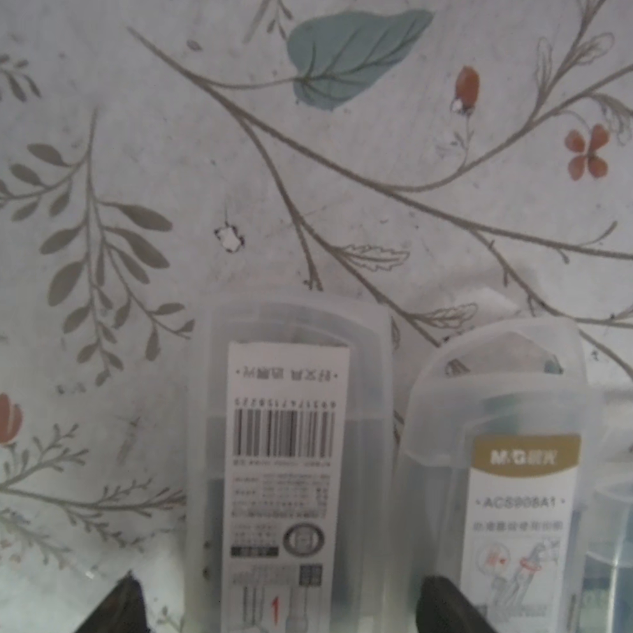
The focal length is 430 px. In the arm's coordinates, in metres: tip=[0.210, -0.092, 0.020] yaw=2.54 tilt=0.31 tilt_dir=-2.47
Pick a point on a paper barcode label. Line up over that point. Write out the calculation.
Paper barcode label: at (285, 411)
Spot straight below the gripper: (293, 599)
Error right in the picture ≈ -0.002 m
Error up in the picture ≈ 0.040 m
Picture right, in the arm's axes = (cos(yaw), sin(yaw)) = (cos(2.54), sin(2.54)) = (-0.824, 0.566)
Picture up, in the arm's axes = (-sin(yaw), cos(yaw)) = (-0.566, -0.824)
Move = error right · picture right + error up · picture up = -0.002 · (-0.824, 0.566) + 0.040 · (-0.566, -0.824) = (-0.021, -0.034) m
Goal = tip + move = (0.210, -0.092) + (-0.021, -0.034) = (0.189, -0.126) m
Length of the move = √((-0.021)² + (-0.034)²) = 0.040 m
Lined up already (within 0.02 m)? 0.040 ≥ 0.02, so no
